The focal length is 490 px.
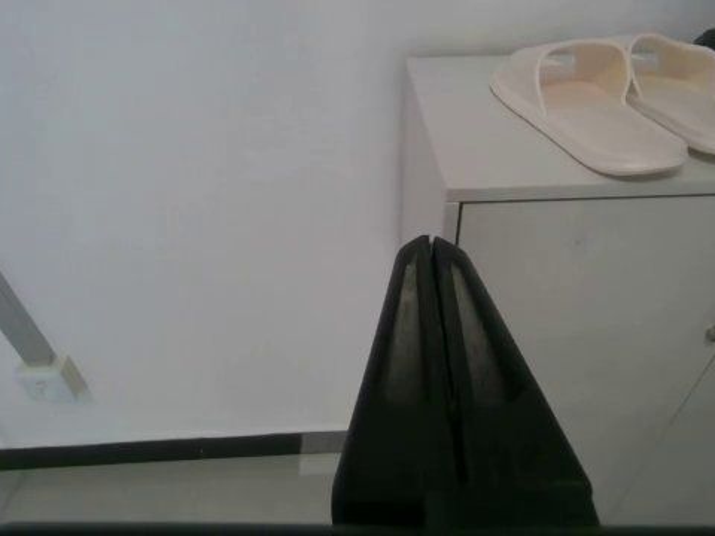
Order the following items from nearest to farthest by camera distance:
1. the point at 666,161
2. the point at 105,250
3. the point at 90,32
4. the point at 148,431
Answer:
the point at 666,161
the point at 90,32
the point at 105,250
the point at 148,431

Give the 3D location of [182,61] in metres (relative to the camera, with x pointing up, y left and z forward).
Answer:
(0.180, 0.152, 0.437)

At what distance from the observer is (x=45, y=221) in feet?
1.72

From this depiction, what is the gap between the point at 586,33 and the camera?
1.412 feet

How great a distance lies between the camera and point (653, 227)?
266 millimetres

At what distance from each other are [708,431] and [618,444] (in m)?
0.08

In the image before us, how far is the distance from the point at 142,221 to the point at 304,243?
170mm

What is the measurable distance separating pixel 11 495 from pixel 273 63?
0.77m

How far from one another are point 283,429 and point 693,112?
666 mm

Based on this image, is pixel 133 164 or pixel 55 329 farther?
pixel 55 329

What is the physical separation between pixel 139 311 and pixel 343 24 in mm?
404

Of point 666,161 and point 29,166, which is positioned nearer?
point 666,161

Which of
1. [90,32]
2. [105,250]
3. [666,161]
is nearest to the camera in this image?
[666,161]

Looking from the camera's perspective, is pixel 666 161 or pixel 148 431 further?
pixel 148 431

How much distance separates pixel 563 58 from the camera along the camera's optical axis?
1.006 ft

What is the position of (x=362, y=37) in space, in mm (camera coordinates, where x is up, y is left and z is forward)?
(201, -4, 430)

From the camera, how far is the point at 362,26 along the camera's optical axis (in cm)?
42.5

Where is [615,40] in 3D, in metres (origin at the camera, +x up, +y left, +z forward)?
(0.150, -0.170, 0.311)

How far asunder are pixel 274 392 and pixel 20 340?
1.033 ft

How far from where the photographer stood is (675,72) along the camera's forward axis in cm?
31.7

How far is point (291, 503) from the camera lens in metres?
0.74

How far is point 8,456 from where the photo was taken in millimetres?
770

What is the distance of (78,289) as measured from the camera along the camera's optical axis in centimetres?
58.0
